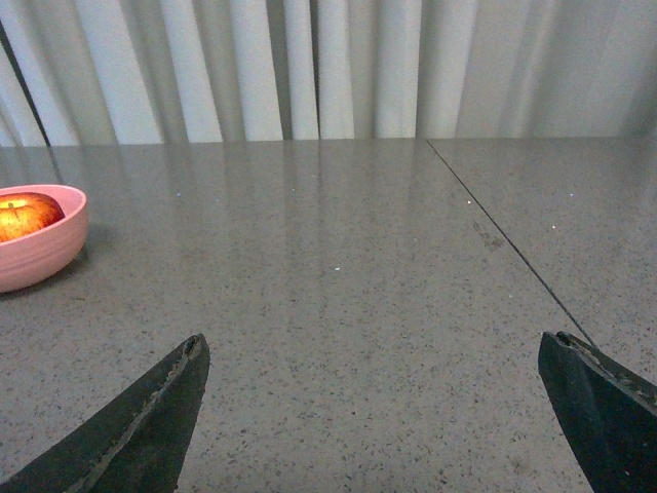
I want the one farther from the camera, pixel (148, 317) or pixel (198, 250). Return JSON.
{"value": "pixel (198, 250)"}

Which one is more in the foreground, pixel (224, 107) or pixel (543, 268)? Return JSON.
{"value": "pixel (543, 268)"}

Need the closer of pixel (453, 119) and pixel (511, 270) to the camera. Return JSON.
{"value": "pixel (511, 270)"}

